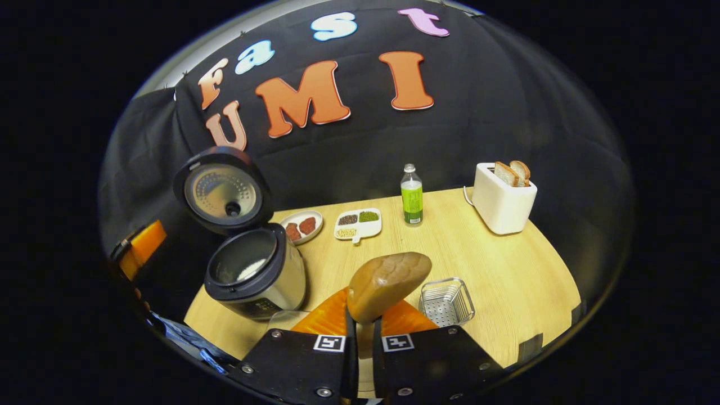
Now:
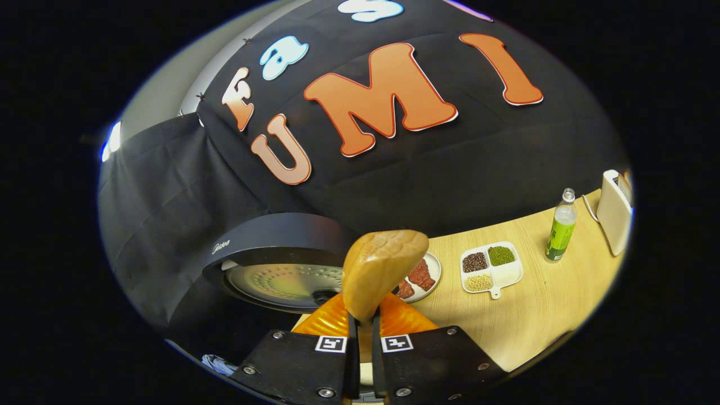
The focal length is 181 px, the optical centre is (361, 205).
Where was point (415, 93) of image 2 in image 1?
[324, 98]
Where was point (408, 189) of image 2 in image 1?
[308, 165]
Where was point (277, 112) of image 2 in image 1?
[234, 99]
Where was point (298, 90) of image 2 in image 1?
[253, 86]
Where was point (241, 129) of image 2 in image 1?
[203, 107]
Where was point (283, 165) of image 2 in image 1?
[226, 139]
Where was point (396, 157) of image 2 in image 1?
[304, 141]
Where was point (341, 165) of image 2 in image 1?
[266, 143]
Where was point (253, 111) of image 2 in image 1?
[217, 95]
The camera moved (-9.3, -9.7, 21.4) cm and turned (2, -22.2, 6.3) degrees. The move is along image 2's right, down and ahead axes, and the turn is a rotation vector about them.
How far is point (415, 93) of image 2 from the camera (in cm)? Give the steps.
Match in image 1: (324, 98)
Lens distortion: too large to triangulate
Estimated depth ≈ 35.1 cm
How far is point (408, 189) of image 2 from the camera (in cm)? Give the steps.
Match in image 1: (308, 165)
Lens distortion: too large to triangulate
Estimated depth ≈ 53.1 cm
